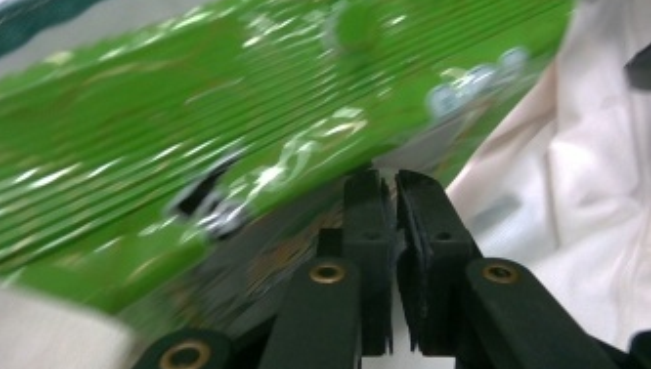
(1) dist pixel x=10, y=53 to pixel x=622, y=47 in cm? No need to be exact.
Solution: approx. 23 cm
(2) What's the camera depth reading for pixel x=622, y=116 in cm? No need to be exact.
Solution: approx. 18 cm
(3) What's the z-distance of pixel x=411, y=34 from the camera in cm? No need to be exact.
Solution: approx. 10 cm
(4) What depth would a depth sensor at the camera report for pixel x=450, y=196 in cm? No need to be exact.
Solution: approx. 20 cm
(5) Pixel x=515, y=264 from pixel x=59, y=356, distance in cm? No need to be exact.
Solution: approx. 15 cm
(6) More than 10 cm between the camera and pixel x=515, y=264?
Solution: no
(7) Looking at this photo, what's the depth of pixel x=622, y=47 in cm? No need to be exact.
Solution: approx. 19 cm
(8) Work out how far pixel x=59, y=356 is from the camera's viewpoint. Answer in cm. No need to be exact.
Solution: approx. 15 cm
